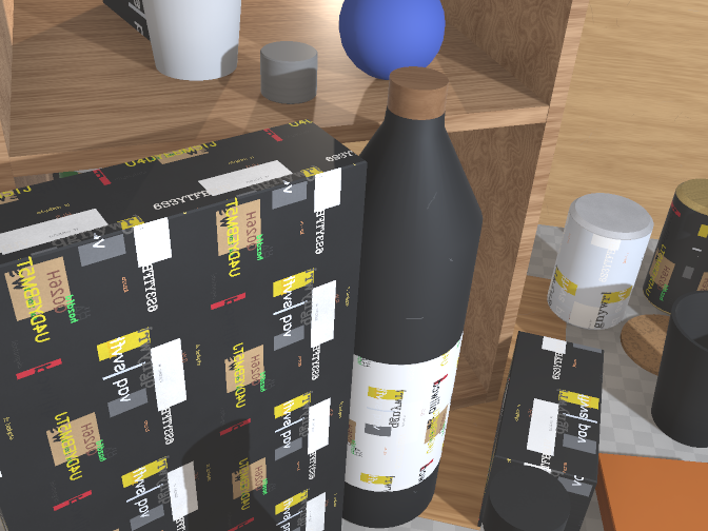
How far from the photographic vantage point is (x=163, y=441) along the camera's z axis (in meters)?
0.38

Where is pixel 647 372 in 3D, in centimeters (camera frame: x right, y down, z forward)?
(26.0, 9.5, 68.2)

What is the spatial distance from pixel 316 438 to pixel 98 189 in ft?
0.67

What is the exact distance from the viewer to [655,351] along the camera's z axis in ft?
2.29

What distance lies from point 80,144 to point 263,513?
23.5cm

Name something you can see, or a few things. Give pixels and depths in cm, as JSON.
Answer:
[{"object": "can", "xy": [598, 260], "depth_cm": 67.5}, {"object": "bottle", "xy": [408, 303], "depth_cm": 42.1}, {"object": "box", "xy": [552, 417], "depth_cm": 52.8}]

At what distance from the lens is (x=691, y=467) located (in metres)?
0.57

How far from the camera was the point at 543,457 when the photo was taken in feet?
1.64

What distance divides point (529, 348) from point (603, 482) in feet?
0.36

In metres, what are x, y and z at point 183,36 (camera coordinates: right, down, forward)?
(-0.101, -0.136, 0.465)

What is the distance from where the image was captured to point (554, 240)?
0.84 metres

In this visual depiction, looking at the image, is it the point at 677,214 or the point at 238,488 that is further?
the point at 677,214

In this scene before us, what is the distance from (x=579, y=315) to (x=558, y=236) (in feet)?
0.53

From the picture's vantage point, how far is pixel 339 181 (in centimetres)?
35.9

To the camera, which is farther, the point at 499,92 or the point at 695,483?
the point at 695,483

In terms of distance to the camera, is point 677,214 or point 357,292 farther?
point 677,214

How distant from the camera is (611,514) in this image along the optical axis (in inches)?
20.99

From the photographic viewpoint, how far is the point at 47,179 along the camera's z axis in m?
0.65
